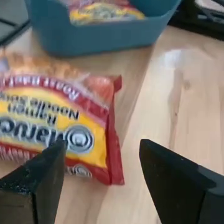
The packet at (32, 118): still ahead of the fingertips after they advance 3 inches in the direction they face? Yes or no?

no

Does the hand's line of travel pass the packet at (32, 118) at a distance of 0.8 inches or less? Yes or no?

no

